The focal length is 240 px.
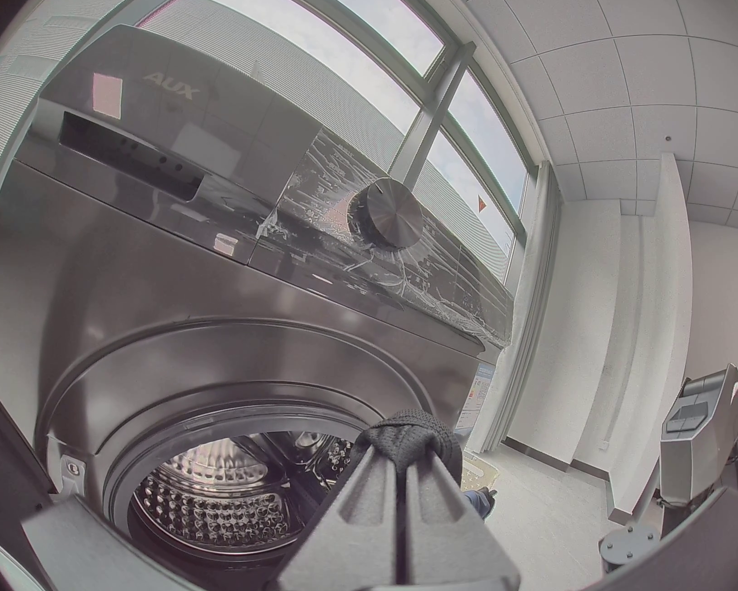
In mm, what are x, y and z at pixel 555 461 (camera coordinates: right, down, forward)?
(1639, 1489, 1405)

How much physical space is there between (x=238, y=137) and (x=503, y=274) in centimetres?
220.3

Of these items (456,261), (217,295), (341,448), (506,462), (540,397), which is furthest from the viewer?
(540,397)

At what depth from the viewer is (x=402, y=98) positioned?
3.635ft

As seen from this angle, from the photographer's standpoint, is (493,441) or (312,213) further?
(493,441)

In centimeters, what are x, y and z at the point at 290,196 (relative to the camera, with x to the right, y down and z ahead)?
(-5.0, -6.2, 14.0)

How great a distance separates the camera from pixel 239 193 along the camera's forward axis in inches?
4.92

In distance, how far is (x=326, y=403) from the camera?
0.189m

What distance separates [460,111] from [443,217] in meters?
0.815

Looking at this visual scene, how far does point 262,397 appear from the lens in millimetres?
159

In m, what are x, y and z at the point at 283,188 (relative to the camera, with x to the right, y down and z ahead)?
(-0.054, -0.067, 0.137)

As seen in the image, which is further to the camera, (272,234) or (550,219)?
(550,219)

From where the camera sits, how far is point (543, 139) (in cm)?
160.6

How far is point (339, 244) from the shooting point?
0.162 meters

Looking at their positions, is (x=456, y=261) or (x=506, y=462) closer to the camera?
(x=456, y=261)

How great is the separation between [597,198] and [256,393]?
3.310 meters

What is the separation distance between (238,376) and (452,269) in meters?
0.220

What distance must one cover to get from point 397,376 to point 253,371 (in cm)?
13.0

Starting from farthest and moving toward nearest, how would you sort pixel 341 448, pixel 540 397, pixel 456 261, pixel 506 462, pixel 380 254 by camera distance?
pixel 540 397
pixel 506 462
pixel 341 448
pixel 456 261
pixel 380 254

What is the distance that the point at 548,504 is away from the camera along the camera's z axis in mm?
847

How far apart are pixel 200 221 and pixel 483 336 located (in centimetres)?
31.5

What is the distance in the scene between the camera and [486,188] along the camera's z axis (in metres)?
1.566

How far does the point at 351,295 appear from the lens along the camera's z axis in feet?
0.586
